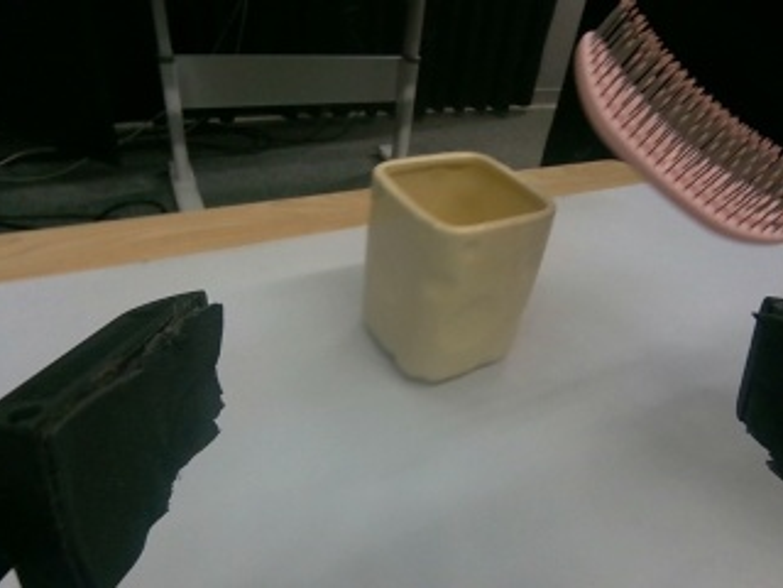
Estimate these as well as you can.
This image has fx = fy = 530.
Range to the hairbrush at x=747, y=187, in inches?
Approximately 8.4 in.
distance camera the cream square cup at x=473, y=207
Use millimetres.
Approximately 342 mm.
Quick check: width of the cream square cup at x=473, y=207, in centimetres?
Approximately 9.9 cm.
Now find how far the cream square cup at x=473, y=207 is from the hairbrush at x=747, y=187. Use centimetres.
Approximately 16.3 cm.
